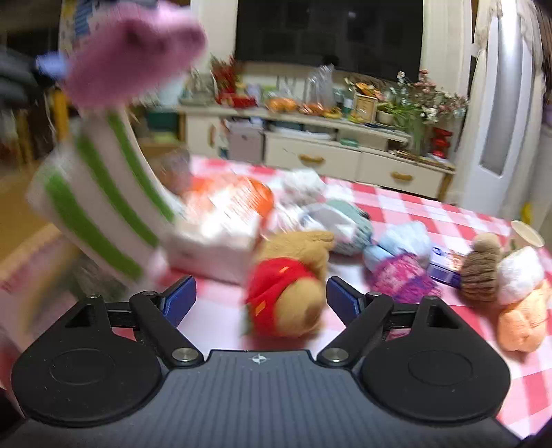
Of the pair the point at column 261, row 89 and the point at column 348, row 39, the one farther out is the point at column 261, row 89.
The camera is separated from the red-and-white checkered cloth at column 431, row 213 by 0.5 meters.
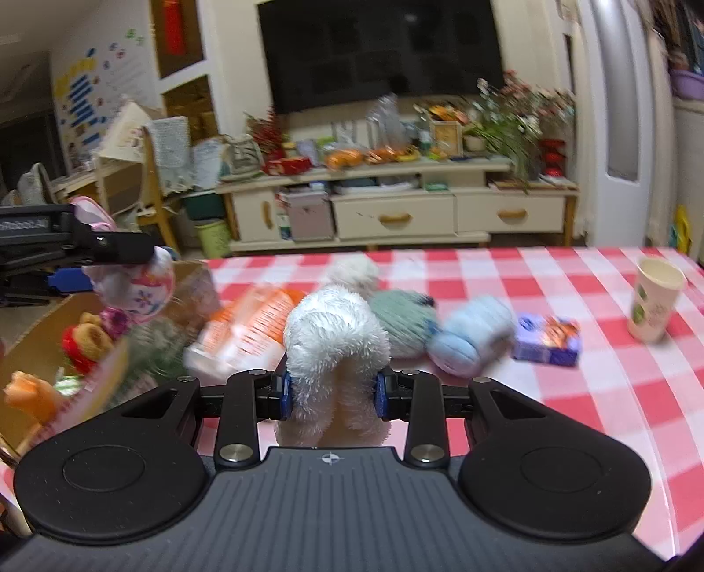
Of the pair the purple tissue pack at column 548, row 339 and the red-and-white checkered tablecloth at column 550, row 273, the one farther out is the red-and-white checkered tablecloth.
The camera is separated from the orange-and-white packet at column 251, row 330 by 0.3 meters.
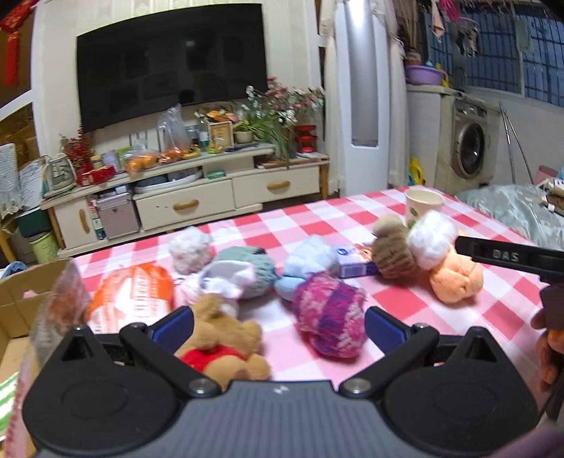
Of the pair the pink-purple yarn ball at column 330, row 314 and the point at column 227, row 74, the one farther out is the point at column 227, row 74.
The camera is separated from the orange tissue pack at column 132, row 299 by 0.2 meters.
